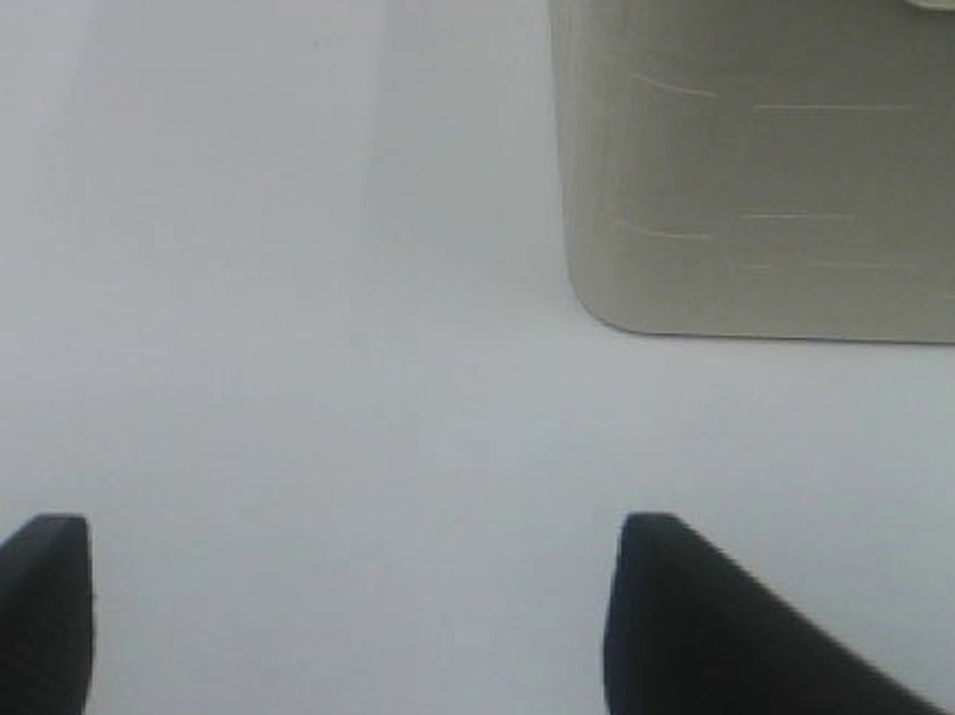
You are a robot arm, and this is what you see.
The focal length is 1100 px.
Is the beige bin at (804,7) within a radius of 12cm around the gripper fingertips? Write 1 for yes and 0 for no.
0
